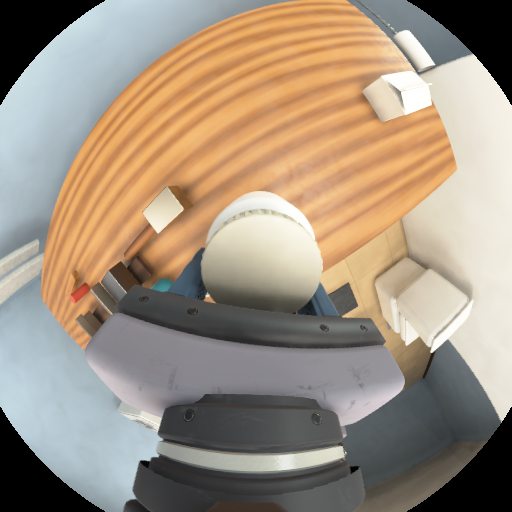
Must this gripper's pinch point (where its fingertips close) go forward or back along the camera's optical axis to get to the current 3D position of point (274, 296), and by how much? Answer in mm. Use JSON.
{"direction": "back", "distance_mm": 107}

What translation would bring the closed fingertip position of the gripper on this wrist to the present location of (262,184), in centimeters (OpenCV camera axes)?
(1.3, -13.1, 11.8)

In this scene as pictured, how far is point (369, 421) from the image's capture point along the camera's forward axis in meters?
3.029

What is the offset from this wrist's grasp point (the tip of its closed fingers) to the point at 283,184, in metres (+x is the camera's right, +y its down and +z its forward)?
(0.054, -0.132, 0.117)

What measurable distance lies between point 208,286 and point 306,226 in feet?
0.235

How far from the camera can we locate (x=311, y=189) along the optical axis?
0.327 meters

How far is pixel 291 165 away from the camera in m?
0.310

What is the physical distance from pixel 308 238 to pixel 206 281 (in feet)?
0.197

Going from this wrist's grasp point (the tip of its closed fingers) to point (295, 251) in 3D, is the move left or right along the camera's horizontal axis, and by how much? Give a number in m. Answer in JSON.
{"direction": "right", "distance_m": 0.021}

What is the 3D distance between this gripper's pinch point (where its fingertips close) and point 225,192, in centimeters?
18.1

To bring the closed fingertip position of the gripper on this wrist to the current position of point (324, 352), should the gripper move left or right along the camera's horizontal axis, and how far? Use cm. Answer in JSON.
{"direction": "right", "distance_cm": 2.7}

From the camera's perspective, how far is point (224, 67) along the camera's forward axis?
0.716 ft

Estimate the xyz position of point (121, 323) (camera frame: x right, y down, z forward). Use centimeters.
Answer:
(-5.1, 2.6, 5.1)

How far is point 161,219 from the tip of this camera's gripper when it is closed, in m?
0.198

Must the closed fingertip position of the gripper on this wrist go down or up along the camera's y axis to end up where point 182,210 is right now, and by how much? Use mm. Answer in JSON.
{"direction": "up", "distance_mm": 72}

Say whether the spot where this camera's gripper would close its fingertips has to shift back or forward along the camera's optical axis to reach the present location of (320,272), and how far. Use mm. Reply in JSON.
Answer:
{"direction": "back", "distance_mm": 113}

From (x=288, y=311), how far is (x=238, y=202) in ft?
0.247

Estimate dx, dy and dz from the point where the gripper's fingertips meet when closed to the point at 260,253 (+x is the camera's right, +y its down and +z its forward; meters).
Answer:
(0.003, 0.005, -0.118)

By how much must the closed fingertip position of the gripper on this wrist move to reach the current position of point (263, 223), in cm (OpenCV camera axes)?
(0.4, -0.9, -12.4)

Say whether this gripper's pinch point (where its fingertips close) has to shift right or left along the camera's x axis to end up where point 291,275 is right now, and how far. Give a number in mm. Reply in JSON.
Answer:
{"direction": "right", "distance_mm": 20}
